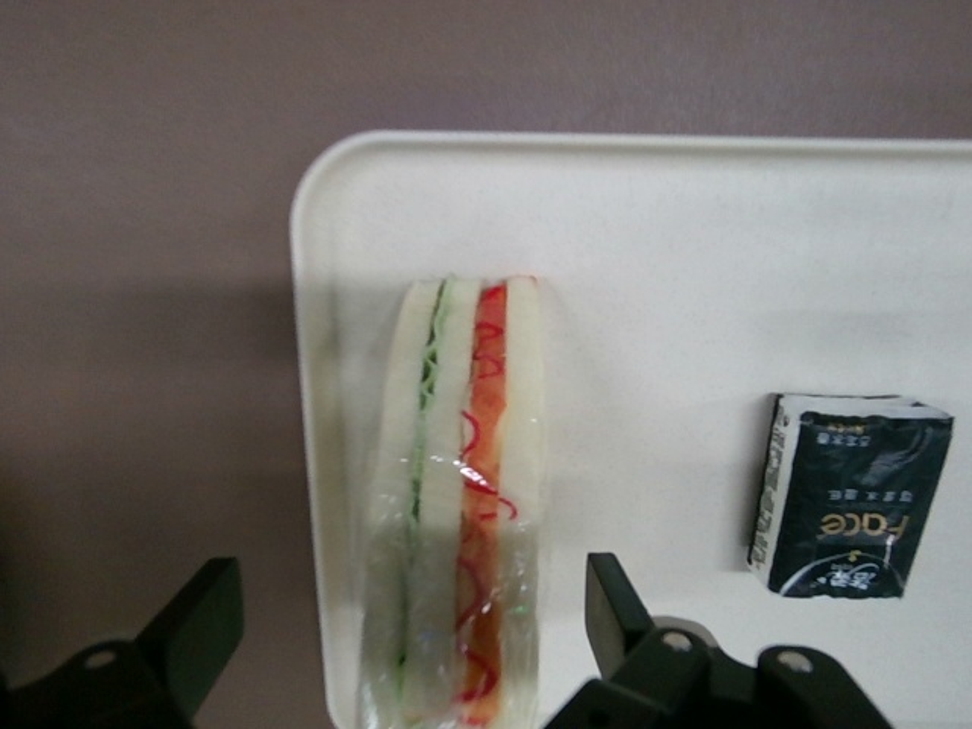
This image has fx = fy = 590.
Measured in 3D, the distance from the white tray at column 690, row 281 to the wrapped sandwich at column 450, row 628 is fifteen centimetres.
